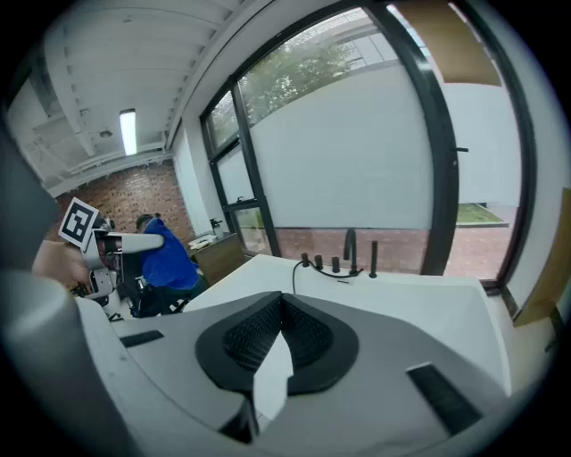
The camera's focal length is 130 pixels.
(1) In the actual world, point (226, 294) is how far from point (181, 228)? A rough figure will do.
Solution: 245 cm.
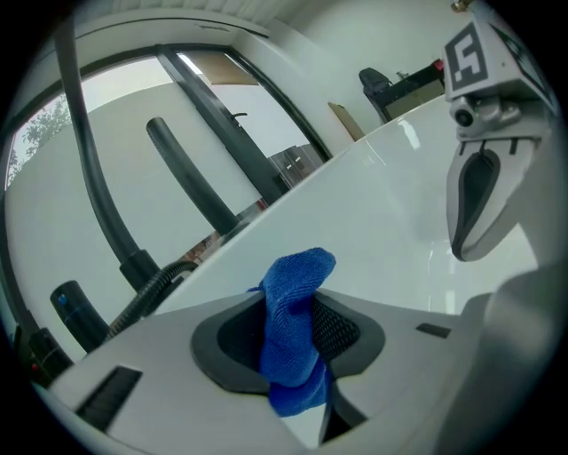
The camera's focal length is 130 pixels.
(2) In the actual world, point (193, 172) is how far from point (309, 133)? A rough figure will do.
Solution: 142 cm.
